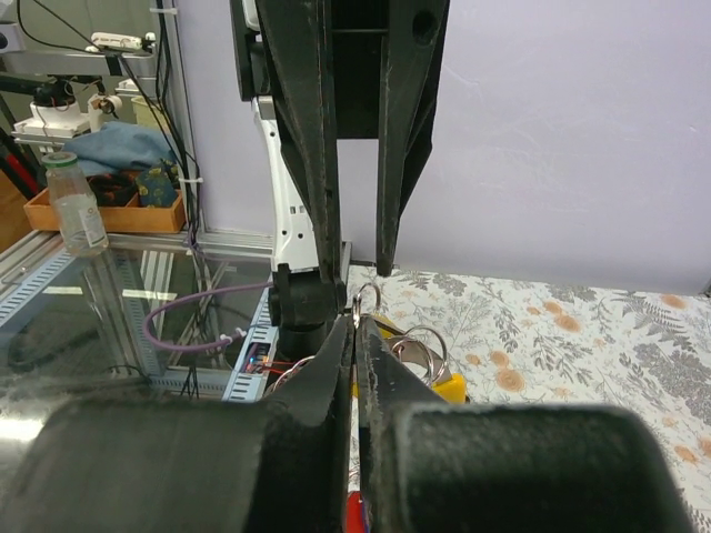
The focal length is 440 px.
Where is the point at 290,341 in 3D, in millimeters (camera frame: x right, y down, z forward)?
(-87, 89, 552)

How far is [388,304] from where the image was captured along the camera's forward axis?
2.291ft

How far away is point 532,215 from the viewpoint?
0.79 metres

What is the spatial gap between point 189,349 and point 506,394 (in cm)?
41.8

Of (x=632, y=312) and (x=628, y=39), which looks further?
(x=632, y=312)

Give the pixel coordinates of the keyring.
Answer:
(367, 298)

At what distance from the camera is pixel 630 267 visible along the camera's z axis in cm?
83.5

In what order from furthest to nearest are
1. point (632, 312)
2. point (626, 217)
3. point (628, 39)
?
point (626, 217), point (632, 312), point (628, 39)

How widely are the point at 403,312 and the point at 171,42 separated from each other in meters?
0.54

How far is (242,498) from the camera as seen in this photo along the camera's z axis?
30mm

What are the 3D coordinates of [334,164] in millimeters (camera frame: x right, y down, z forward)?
(-8, -35, 145)

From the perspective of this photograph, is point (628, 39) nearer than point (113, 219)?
Yes

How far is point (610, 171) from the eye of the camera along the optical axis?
0.73 meters

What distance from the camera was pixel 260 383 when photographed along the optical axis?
0.55m

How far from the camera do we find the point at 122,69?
659 millimetres

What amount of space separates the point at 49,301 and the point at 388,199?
69.4cm

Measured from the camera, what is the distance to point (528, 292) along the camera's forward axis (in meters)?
0.75
